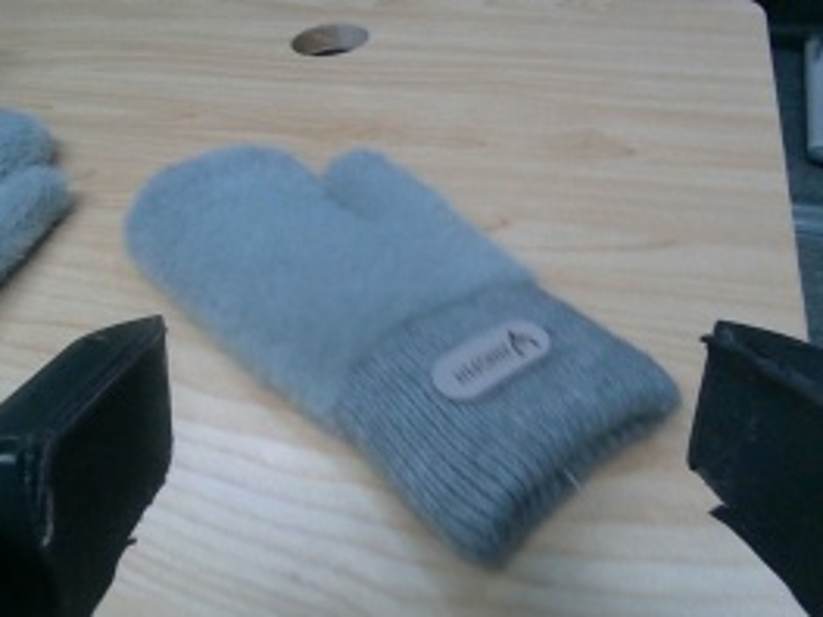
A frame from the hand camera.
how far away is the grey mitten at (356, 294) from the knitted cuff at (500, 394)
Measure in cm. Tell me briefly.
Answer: That's roughly 6 cm.
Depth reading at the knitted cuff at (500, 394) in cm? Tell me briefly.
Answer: Depth: 18 cm.
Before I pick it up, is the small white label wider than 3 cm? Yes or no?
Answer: no
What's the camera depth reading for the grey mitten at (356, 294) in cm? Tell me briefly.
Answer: Around 21 cm.
